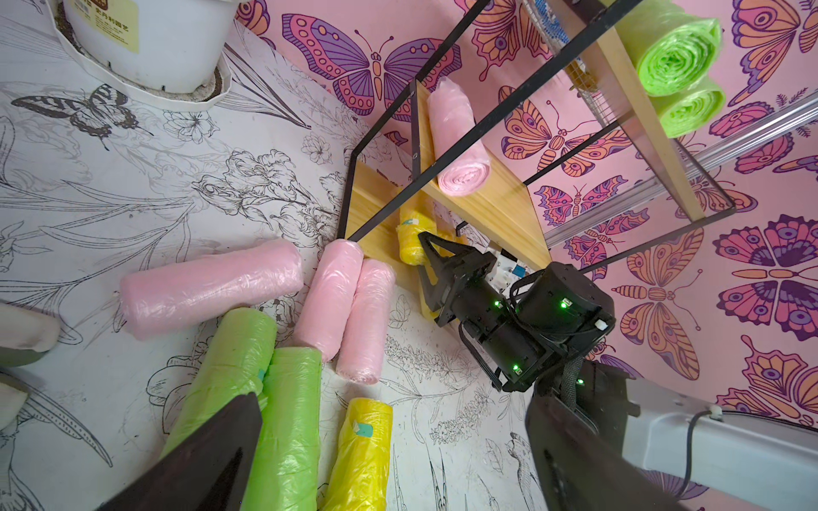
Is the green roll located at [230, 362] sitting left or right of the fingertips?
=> left
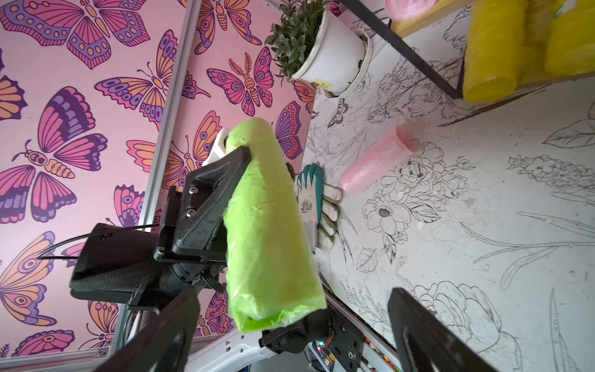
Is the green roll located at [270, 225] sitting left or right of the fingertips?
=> left
